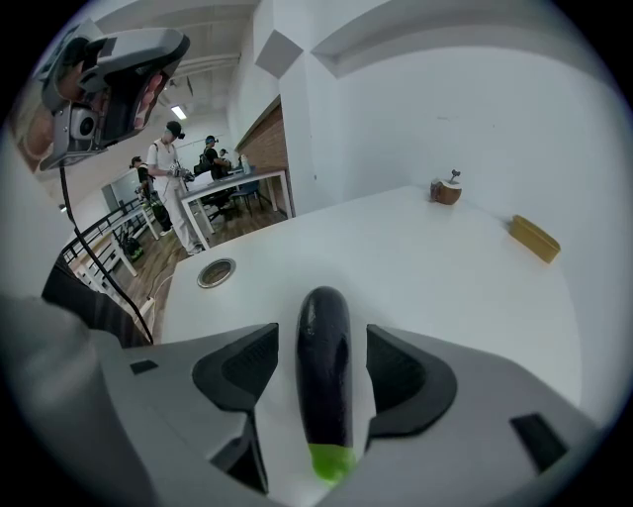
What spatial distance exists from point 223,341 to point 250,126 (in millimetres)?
2905

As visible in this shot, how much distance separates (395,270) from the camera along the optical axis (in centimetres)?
19.7

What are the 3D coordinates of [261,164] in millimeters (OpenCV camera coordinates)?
(-1120, -1710, 2581)

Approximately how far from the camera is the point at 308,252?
243 mm

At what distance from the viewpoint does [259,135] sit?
2.072m

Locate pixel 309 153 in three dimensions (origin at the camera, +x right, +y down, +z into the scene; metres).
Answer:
(-0.058, -0.591, 0.804)

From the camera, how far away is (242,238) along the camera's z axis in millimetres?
294

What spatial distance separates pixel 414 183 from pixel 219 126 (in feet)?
20.715

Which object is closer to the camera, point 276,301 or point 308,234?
point 276,301

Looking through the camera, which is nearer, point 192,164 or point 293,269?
point 293,269

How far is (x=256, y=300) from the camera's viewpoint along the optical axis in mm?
172

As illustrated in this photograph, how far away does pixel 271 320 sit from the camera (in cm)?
15.1

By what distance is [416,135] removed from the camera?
440 mm

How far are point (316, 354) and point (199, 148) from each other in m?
5.929

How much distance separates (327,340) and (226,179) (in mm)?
2017

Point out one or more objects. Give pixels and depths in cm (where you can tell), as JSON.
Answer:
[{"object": "round cable port", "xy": [216, 271]}, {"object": "eggplant", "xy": [325, 376], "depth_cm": 8.2}, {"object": "yellow tray", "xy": [535, 239]}, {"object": "stem", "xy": [455, 174]}]

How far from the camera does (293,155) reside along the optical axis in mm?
987

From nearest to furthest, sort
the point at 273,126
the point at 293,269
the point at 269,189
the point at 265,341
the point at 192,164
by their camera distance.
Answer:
1. the point at 265,341
2. the point at 293,269
3. the point at 273,126
4. the point at 269,189
5. the point at 192,164
